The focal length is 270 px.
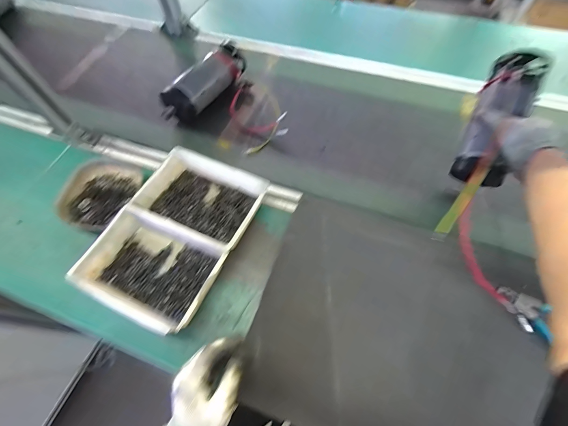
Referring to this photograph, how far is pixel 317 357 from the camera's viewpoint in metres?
0.401

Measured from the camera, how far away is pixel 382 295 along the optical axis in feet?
1.400

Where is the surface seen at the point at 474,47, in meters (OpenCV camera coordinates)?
(0.584, -0.508, 0.824)

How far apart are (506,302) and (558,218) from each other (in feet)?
0.558

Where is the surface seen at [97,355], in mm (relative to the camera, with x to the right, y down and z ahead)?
(-677, 516, 976)

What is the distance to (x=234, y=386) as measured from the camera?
31.8cm

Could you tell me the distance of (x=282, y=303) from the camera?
1.397ft

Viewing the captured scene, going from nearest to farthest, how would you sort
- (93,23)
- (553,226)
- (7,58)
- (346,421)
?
(553,226) < (346,421) < (7,58) < (93,23)

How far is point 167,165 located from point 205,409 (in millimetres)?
393

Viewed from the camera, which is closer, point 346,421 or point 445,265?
point 346,421

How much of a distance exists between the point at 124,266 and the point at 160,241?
0.225 ft

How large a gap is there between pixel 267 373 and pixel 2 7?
131.8cm

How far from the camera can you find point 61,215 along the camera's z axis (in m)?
0.512

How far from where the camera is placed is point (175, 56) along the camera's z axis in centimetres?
71.3

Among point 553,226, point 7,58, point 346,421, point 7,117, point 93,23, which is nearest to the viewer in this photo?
point 553,226

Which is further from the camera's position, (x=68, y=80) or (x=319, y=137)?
(x=68, y=80)

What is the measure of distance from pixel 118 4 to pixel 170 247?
4.080 ft

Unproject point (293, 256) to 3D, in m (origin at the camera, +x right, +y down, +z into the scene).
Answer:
(0.017, 0.072, 0.449)

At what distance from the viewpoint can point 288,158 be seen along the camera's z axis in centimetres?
56.3

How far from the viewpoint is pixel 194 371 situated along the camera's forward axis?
1.052 feet

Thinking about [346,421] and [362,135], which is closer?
[346,421]

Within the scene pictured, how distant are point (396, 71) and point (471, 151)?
1.171 ft

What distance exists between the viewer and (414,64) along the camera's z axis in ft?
3.084
